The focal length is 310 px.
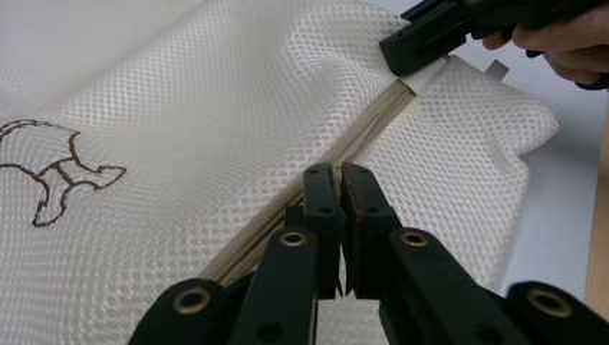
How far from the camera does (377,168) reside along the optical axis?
161 millimetres

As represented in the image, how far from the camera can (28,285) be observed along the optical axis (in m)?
0.120

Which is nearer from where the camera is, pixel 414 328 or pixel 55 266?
pixel 414 328

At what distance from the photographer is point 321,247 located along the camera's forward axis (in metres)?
0.078

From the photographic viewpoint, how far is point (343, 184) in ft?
0.318

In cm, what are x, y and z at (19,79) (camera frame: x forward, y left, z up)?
(21.7, 19.9, 6.5)

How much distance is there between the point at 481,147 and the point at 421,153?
0.036 m

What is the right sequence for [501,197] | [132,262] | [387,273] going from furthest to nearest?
1. [501,197]
2. [132,262]
3. [387,273]

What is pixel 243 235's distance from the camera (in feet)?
0.375

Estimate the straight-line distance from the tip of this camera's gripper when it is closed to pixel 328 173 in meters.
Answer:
0.012

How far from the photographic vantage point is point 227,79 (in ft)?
0.718

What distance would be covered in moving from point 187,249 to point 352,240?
6.2 centimetres

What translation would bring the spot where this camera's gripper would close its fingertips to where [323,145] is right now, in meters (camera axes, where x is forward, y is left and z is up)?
(0.037, 0.000, 0.020)

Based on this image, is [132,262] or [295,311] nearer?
[295,311]

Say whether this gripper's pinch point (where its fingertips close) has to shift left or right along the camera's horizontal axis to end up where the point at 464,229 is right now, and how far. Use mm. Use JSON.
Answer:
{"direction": "right", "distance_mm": 70}

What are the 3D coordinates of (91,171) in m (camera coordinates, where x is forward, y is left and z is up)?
(0.170, 0.117, 0.000)

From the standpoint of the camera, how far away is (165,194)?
0.156m

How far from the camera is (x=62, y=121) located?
197 mm

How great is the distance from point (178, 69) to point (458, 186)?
199 millimetres

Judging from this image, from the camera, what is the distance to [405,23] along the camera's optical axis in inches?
7.06

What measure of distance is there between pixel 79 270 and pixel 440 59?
0.685 feet

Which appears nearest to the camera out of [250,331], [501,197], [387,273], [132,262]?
[250,331]

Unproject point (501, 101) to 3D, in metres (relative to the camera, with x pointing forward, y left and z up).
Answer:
(0.177, -0.113, 0.041)

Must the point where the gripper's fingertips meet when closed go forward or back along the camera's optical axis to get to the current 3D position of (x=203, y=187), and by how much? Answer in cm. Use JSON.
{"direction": "forward", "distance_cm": 3.9}

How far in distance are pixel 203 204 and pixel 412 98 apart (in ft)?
0.439

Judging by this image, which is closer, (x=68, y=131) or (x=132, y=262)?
(x=132, y=262)

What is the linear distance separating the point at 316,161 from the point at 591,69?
0.171 metres
